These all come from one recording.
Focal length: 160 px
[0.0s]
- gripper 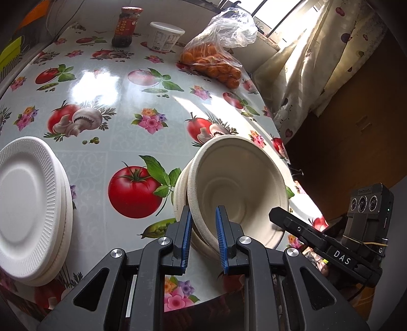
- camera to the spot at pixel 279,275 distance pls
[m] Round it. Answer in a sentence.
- The camera is 0.06 m from the spot at pixel 279,275.
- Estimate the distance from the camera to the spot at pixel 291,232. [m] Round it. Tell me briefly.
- Around 0.14 m.
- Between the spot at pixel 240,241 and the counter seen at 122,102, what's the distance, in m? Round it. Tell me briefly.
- Best guess: 0.27 m.
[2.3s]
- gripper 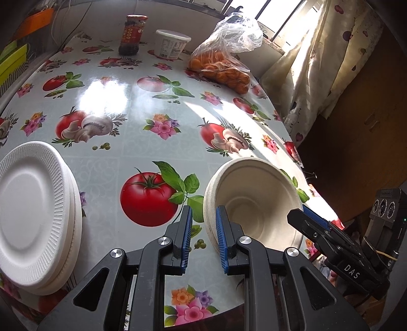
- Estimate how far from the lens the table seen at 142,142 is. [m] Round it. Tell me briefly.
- Estimated at 0.21 m.
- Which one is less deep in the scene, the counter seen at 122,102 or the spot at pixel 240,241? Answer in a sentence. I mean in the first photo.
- The spot at pixel 240,241 is closest.
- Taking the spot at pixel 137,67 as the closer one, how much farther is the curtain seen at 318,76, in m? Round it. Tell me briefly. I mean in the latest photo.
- Approximately 0.11 m.
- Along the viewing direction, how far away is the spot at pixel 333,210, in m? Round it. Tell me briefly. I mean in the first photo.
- 0.70 m, roughly.
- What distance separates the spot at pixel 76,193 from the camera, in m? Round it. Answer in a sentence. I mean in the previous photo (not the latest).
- Its depth is about 0.14 m.
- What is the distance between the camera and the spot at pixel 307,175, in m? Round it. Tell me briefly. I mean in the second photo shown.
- Somewhere near 0.36 m.
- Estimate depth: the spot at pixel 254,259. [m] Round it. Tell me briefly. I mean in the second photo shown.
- Close to 0.06 m.
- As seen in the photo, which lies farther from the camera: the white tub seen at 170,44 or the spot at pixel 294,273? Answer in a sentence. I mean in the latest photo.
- The more distant is the white tub seen at 170,44.
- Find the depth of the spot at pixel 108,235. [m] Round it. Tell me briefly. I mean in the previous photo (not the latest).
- Close to 0.14 m.
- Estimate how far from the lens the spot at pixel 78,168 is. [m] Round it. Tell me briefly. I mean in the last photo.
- About 0.15 m from the camera.
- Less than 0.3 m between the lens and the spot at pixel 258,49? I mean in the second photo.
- no
